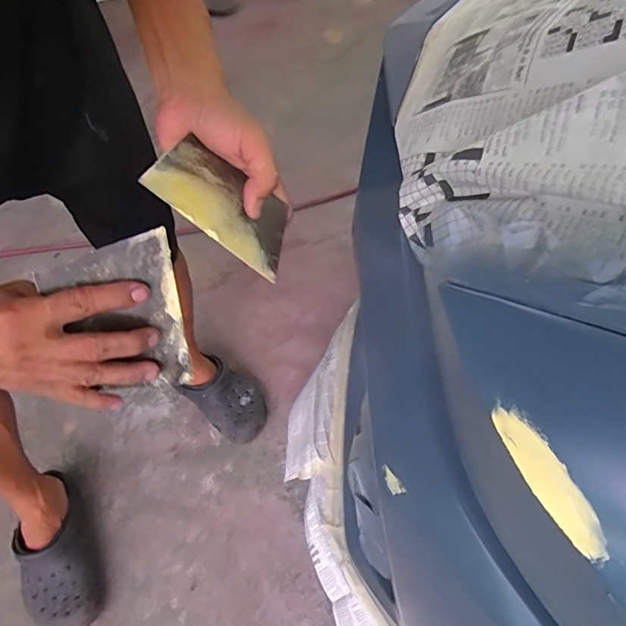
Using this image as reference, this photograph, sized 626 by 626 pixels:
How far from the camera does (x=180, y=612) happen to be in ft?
2.565

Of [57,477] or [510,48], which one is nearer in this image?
[510,48]

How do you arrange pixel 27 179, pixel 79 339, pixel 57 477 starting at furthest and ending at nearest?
1. pixel 57 477
2. pixel 27 179
3. pixel 79 339

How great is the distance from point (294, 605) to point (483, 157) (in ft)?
2.543

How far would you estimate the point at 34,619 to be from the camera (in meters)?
0.768

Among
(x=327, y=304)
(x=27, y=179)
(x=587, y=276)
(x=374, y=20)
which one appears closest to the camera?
(x=587, y=276)

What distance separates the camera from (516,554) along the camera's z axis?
271 millimetres

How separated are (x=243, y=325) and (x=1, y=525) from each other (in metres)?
0.586

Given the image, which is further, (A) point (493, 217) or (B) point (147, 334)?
(B) point (147, 334)

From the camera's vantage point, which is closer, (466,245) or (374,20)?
(466,245)

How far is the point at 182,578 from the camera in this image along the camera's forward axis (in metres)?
0.812

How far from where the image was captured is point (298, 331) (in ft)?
3.603

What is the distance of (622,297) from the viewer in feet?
0.686

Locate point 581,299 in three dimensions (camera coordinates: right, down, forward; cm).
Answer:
(12.7, -0.6, 22.3)

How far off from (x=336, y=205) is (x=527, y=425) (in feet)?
3.963

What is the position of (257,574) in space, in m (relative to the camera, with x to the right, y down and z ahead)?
(-0.096, 0.449, 0.811)

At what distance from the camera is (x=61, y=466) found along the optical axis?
914mm

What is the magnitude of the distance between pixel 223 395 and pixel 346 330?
0.285 meters

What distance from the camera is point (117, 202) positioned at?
0.554 meters

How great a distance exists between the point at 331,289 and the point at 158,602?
77.0 centimetres

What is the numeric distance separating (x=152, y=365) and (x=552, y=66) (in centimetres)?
36.3

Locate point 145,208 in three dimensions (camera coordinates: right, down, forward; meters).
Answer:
(-0.201, -0.126, 0.567)

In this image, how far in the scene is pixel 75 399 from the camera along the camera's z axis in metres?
0.388
